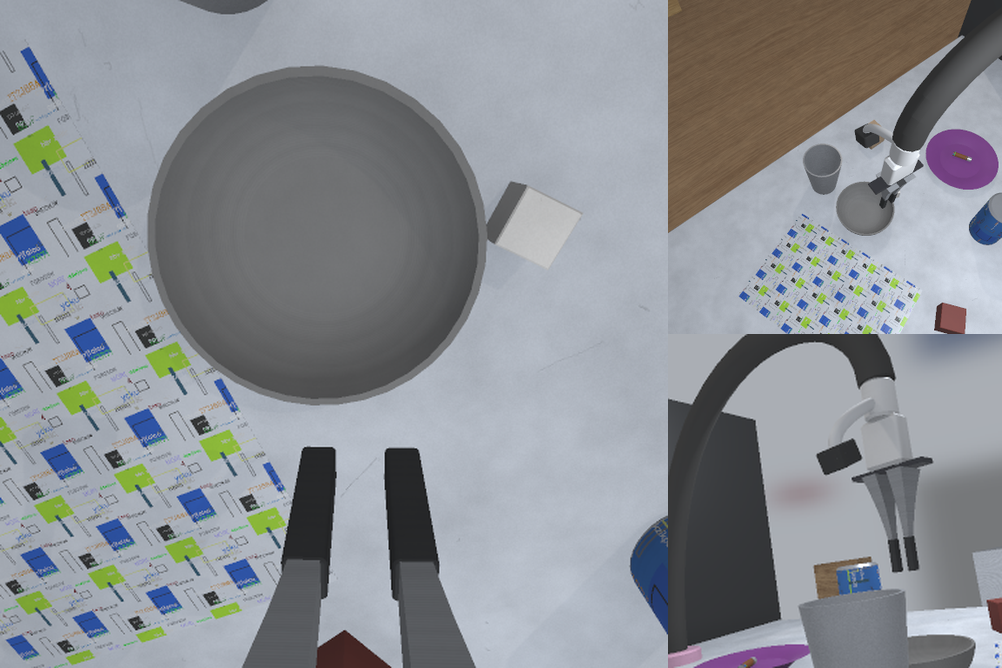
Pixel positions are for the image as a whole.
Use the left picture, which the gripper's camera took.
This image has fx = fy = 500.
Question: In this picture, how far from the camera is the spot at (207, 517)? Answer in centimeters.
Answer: It's roughly 27.6 cm from the lens.

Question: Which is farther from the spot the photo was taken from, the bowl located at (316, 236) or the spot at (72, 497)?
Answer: The spot at (72, 497) is the farther one.

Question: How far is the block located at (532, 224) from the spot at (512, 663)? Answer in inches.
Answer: I'd say 10.6 in.

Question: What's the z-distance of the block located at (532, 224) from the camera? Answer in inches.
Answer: 7.4 in.

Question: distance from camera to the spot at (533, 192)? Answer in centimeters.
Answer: Estimated at 18.5 cm.

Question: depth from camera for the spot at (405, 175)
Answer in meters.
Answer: It's roughly 0.198 m from the lens.

